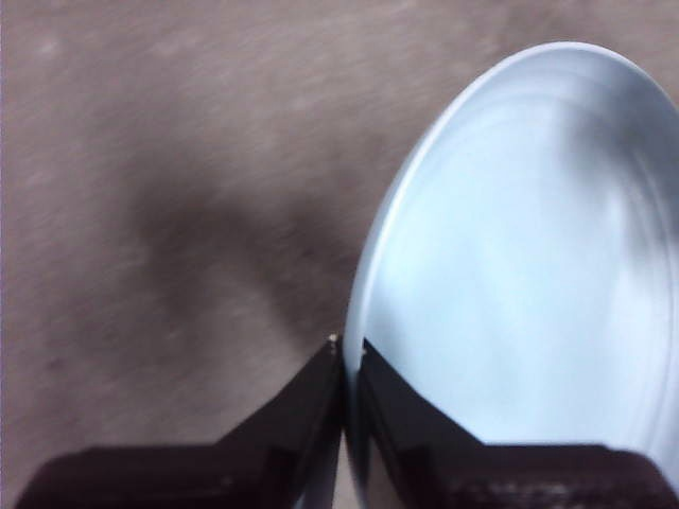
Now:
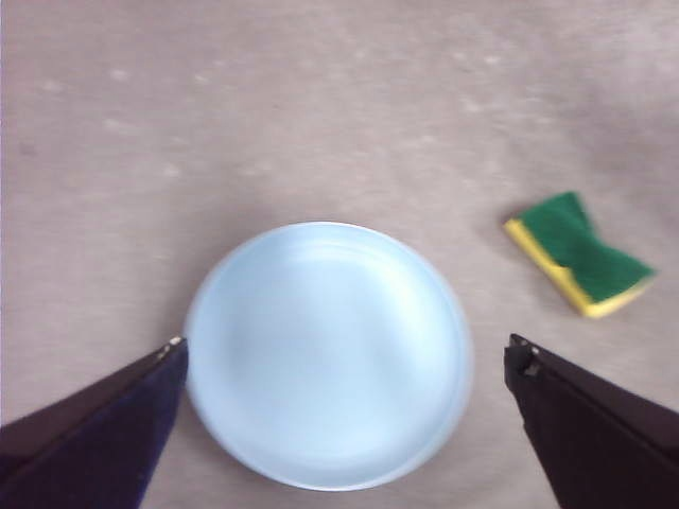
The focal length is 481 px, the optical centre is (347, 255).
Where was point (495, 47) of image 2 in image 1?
out of view
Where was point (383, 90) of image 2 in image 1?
out of view
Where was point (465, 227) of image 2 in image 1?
hidden
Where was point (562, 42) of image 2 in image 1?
out of view
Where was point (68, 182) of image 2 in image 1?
out of view
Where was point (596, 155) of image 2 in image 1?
[603, 33]
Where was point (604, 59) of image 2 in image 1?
out of view
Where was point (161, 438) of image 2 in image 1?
on the gripper
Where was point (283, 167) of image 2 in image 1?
[208, 43]
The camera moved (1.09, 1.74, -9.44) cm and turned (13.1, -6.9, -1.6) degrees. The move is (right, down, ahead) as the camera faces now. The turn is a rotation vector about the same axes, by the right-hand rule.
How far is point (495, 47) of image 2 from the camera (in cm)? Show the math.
Match in image 1: out of view, so can't triangulate
Depth ≈ 59.4 cm
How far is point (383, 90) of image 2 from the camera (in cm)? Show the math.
Match in image 1: out of view, so can't triangulate
Depth ≈ 53.3 cm
